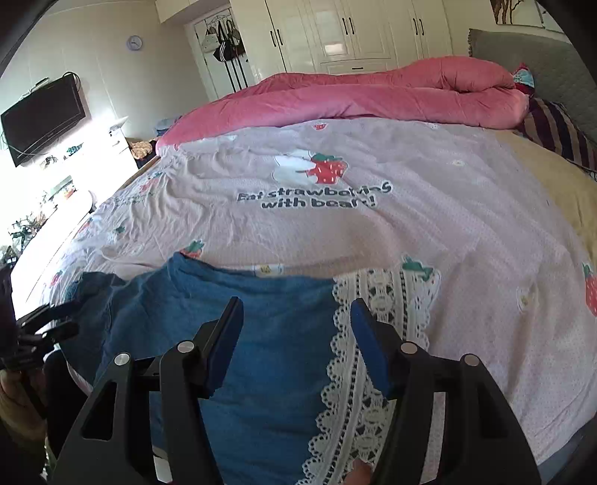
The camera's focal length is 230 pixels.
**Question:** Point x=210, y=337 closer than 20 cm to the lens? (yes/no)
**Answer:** yes

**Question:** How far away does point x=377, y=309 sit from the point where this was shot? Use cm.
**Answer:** about 14.9 cm

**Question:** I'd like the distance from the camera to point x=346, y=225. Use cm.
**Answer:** about 27.5 cm

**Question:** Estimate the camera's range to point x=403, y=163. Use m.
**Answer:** about 0.343 m

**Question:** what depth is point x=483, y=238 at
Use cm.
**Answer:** about 19.7 cm

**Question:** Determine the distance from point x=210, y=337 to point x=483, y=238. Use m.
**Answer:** about 0.278 m

